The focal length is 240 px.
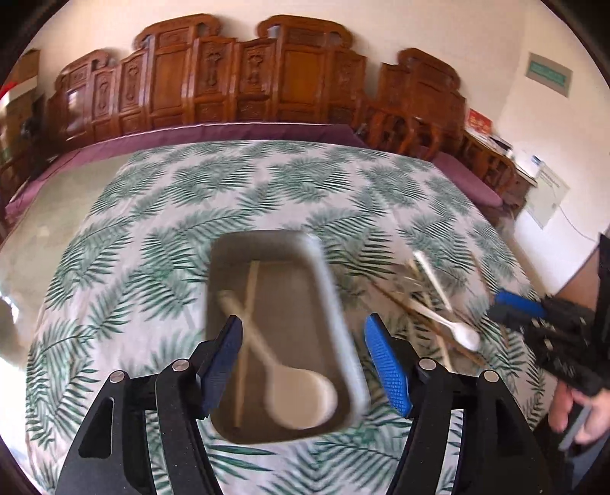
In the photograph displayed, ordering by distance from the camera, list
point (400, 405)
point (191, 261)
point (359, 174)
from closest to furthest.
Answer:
point (400, 405) < point (191, 261) < point (359, 174)

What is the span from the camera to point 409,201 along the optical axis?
1.522 ft

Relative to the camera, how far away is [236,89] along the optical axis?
3.028 feet

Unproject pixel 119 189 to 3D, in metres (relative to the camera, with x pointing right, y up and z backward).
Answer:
(-0.392, 0.147, -0.365)

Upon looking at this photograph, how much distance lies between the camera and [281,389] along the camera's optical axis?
0.601 ft

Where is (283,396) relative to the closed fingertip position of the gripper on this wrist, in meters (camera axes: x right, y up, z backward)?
(-0.018, -0.085, -0.048)

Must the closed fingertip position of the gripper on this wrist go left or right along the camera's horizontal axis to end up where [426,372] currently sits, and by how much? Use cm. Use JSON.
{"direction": "right", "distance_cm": 4.5}

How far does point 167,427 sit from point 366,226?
375 mm

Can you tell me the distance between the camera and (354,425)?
17.9cm

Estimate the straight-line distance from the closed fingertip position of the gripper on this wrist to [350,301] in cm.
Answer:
15.6

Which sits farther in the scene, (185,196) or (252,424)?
(185,196)

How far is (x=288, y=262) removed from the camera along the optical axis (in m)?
0.293

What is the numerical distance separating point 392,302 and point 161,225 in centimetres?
35.4

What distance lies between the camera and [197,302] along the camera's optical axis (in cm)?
24.4

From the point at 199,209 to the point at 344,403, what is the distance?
0.342m

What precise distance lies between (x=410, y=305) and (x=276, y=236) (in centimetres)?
19.1

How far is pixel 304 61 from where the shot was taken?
888mm

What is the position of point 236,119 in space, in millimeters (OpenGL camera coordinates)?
(-352, 724, -1022)

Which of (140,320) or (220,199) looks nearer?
(140,320)

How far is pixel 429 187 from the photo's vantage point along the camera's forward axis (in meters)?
0.541

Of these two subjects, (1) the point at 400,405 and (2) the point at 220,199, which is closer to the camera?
(1) the point at 400,405

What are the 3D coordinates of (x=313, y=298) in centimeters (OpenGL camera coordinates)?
(1.1, -4.5, -26.9)

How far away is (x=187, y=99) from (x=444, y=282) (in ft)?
4.340

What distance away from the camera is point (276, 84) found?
948 mm

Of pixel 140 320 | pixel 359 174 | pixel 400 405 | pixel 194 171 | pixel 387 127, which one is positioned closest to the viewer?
pixel 400 405

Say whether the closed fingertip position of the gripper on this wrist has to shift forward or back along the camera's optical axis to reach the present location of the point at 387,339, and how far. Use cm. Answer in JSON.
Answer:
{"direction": "back", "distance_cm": 3.6}

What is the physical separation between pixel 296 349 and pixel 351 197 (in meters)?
0.311
